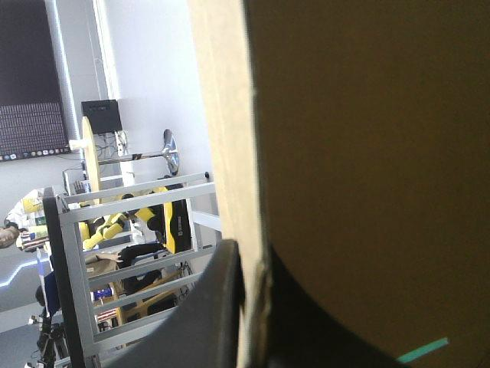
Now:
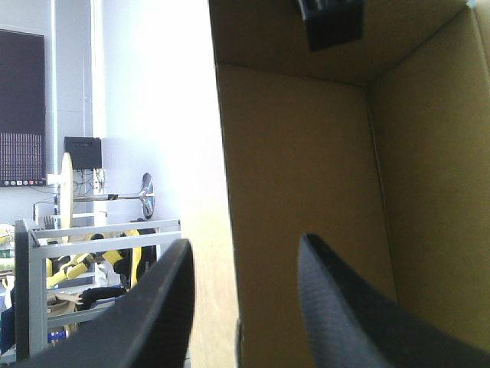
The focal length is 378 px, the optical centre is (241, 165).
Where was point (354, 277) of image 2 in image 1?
on the gripper
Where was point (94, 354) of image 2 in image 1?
on the gripper
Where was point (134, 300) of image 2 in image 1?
on the gripper
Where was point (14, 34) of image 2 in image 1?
[14, 0]
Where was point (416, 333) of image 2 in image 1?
on the gripper
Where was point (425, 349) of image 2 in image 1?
on the gripper
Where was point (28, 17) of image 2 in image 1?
out of view
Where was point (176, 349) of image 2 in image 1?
on the gripper
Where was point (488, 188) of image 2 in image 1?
out of view
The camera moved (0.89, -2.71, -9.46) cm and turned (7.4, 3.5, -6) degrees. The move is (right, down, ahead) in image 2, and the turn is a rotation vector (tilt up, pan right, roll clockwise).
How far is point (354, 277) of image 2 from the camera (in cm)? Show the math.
In image 1: it moves with the camera, so can't triangulate
Estimated depth ≈ 9.0 cm
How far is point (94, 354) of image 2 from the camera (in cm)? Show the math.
In image 1: it moves with the camera, so can't triangulate
Estimated depth ≈ 6.1 cm
